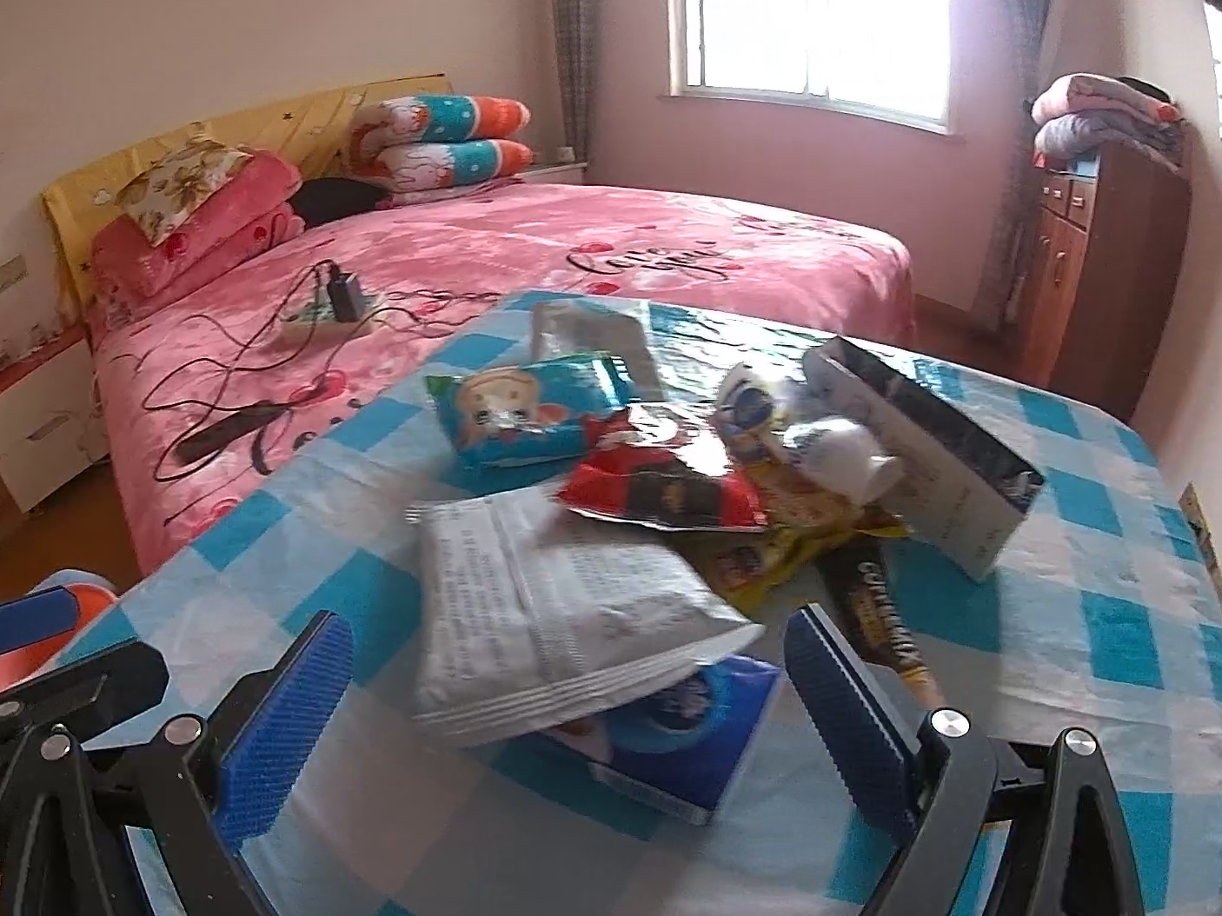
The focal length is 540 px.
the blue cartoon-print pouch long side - 106mm
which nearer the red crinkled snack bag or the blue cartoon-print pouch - The red crinkled snack bag
